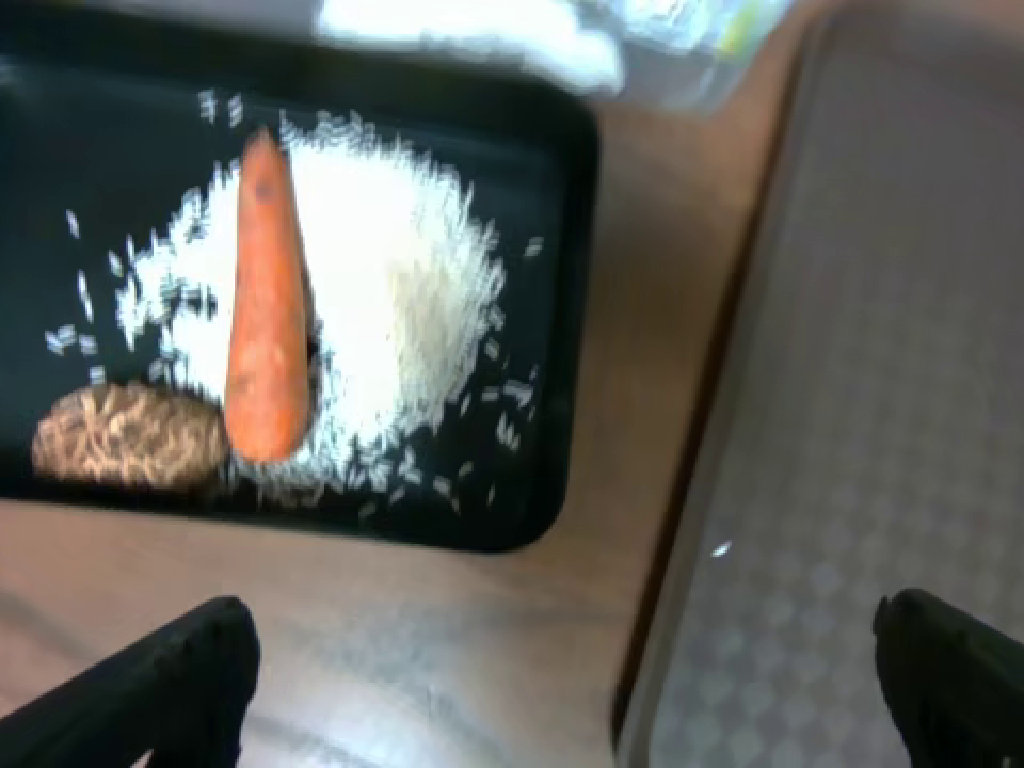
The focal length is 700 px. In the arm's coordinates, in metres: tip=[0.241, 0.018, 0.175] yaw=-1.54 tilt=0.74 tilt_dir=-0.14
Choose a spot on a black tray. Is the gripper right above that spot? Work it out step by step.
Black tray: pixel (39, 120)
Going straight down, the gripper lands at: (491, 596)
Error right in the picture ≈ -0.195 m
Error up in the picture ≈ 0.187 m
Picture right, in the arm's axes = (cos(yaw), sin(yaw)) = (cos(-1.54), sin(-1.54)) = (0.031, -1.000)
Picture up, in the arm's axes = (-sin(yaw), cos(yaw)) = (1.000, 0.031)
Move = error right · picture right + error up · picture up = -0.195 · (0.031, -1.000) + 0.187 · (1.000, 0.031) = (0.181, 0.201) m
New position = tip + move = (0.241, 0.018) + (0.181, 0.201) = (0.422, 0.219) m
Distance to move = √(0.181² + 0.201²) = 0.270 m
Lined up (within 0.02 m)? 0.270 ≥ 0.02, so no
